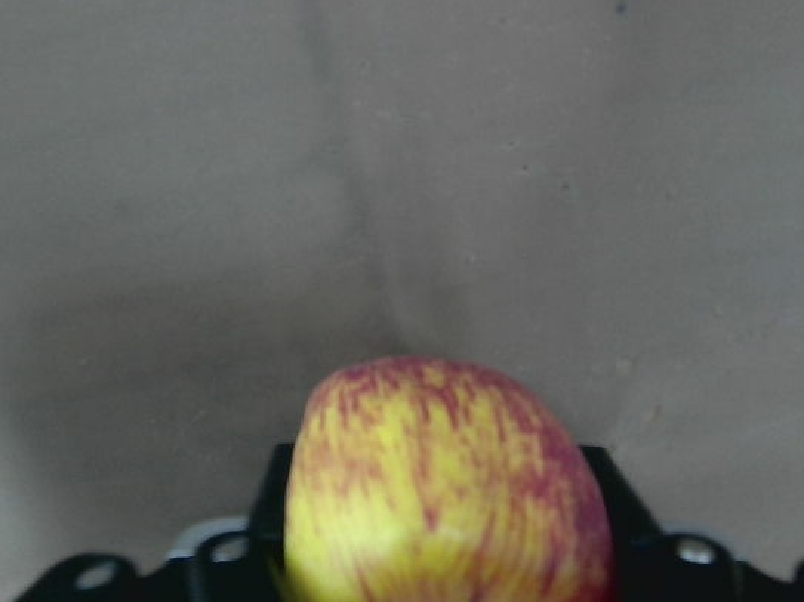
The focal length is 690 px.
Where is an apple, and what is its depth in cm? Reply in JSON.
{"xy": [444, 496], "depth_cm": 10.8}
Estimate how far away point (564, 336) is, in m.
0.162
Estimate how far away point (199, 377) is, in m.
0.166
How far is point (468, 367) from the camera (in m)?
0.133
